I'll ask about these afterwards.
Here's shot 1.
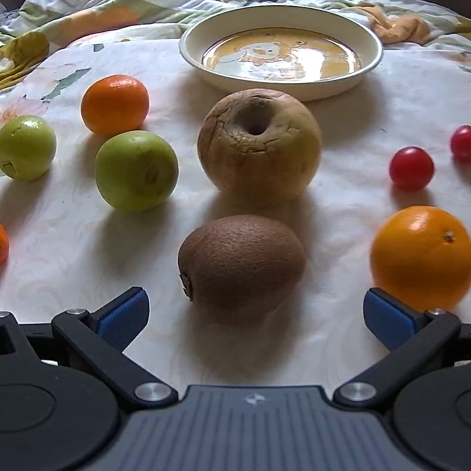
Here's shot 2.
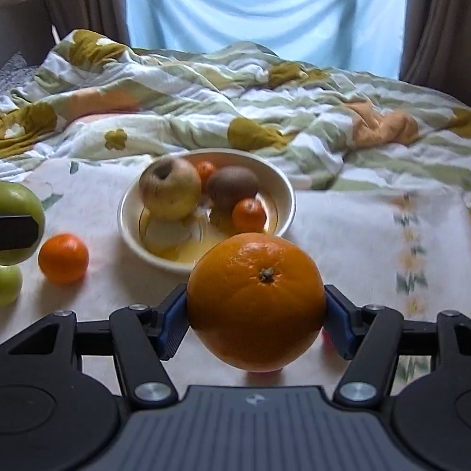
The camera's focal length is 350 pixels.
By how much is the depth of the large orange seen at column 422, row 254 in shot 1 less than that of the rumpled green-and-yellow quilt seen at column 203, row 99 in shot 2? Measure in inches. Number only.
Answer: 32.3
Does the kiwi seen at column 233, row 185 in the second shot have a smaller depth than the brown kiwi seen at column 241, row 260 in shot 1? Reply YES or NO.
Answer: NO
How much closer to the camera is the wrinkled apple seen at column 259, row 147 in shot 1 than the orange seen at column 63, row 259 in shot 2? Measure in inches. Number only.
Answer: 5.3
